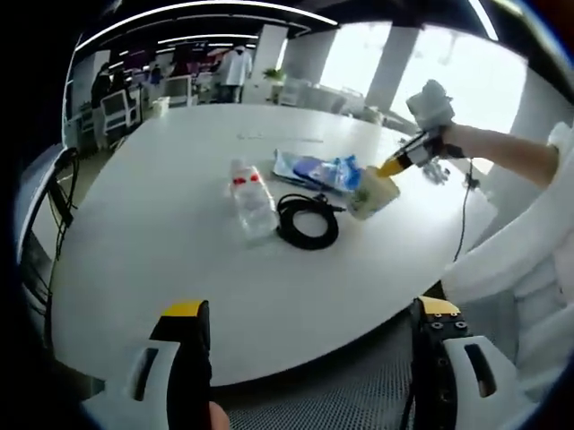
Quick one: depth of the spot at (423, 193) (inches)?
22.0 in
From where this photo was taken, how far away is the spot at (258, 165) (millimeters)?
419 mm
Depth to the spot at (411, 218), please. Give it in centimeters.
41.8 cm
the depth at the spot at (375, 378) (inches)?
6.2 in
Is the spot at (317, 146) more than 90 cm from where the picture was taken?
nope
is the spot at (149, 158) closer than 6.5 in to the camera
nope
